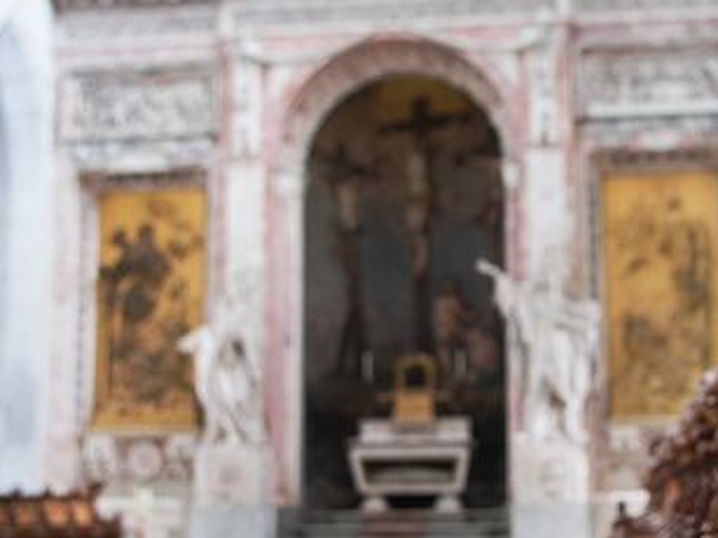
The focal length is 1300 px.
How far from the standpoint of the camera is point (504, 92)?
1289 cm

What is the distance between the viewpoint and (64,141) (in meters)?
13.7

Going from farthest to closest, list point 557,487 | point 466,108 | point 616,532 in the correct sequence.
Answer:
point 466,108 > point 557,487 > point 616,532

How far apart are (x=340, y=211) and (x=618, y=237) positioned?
3585 mm

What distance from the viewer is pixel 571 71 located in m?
12.8

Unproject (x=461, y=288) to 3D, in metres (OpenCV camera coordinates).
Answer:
(1.18, 0.23, 14.84)

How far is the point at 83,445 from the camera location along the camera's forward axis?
1307 cm

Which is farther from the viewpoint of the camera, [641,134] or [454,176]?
[454,176]

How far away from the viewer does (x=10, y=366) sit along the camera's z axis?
1308cm

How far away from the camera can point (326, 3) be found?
1331cm

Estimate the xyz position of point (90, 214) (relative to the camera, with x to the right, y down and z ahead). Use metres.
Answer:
(-2.71, -0.54, 13.64)

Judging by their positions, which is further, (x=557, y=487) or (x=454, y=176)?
(x=454, y=176)

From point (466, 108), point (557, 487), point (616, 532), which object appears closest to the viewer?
point (616, 532)

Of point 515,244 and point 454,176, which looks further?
point 454,176

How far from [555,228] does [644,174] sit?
44.0 inches

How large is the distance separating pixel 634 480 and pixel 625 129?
340 centimetres

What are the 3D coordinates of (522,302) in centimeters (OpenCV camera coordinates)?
(153, 31, 1205)

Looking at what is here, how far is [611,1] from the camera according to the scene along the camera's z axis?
12878mm

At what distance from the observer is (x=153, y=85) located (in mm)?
13670

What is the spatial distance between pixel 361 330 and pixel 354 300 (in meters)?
0.36

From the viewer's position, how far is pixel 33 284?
525 inches

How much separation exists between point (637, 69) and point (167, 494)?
6.16 metres

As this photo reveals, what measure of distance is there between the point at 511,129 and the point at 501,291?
5.54 feet
